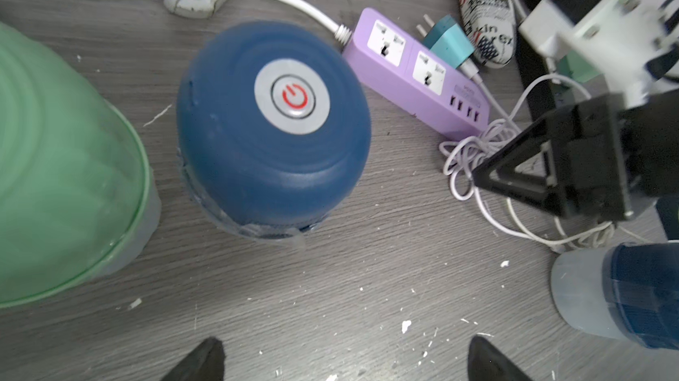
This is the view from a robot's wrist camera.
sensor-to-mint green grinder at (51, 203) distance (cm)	8.2
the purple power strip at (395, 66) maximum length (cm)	15.2
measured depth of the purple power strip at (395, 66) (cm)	24.3
